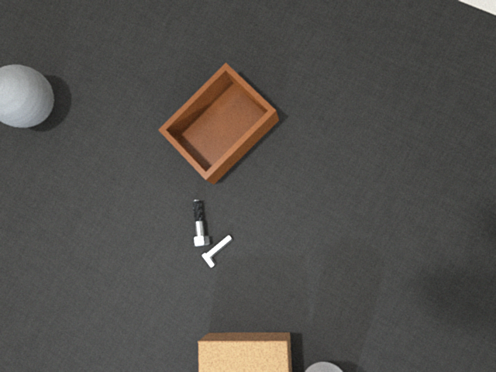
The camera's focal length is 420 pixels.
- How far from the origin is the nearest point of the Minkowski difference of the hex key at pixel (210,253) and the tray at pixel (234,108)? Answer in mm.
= 57
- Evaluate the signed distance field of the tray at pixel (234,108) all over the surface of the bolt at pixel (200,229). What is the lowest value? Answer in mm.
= 22
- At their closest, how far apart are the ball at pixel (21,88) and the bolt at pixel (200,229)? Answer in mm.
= 197
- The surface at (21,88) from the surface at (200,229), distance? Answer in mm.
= 243
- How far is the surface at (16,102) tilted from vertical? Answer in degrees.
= 47
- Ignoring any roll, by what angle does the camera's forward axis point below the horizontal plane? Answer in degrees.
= 78
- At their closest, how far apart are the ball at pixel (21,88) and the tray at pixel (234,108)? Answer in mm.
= 138
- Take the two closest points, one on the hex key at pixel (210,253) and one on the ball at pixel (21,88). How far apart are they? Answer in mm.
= 241
